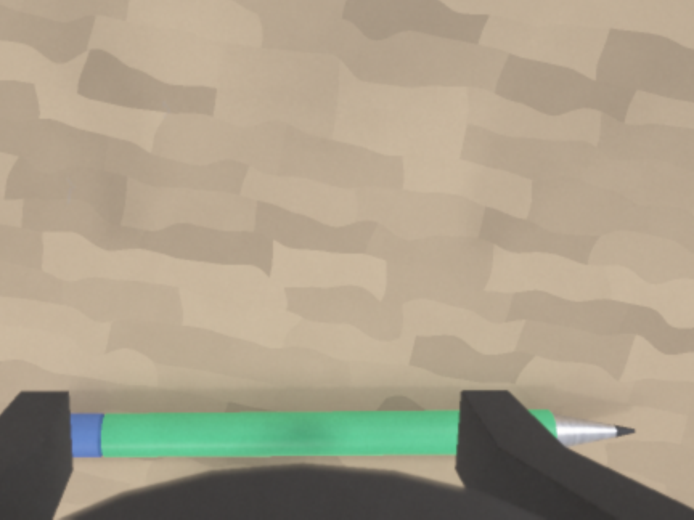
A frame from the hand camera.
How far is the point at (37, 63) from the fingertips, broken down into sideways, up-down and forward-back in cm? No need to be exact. left by 5 cm, then up by 6 cm, then forward by 4 cm
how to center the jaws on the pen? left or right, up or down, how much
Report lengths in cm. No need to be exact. right by 1 cm, then down by 2 cm
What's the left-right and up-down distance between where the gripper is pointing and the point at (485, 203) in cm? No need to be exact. right by 5 cm, then up by 3 cm
